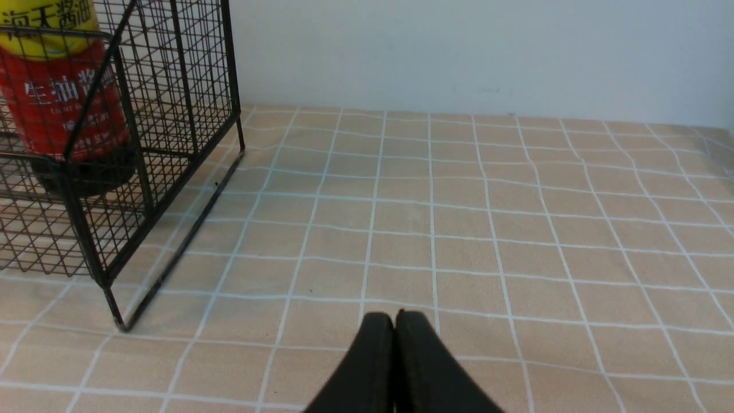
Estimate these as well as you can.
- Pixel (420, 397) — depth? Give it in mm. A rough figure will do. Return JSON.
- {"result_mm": 79}
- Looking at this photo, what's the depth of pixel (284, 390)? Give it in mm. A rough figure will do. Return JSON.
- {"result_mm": 287}
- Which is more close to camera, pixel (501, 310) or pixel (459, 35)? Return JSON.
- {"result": "pixel (501, 310)"}
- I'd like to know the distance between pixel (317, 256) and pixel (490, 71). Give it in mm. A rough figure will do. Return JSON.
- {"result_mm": 299}
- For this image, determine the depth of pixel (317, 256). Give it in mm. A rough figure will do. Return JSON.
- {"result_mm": 380}
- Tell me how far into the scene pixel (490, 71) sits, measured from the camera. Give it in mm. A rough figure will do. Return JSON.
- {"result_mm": 552}
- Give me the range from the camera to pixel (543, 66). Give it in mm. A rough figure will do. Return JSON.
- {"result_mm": 545}
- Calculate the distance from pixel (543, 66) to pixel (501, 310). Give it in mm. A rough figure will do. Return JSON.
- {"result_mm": 311}
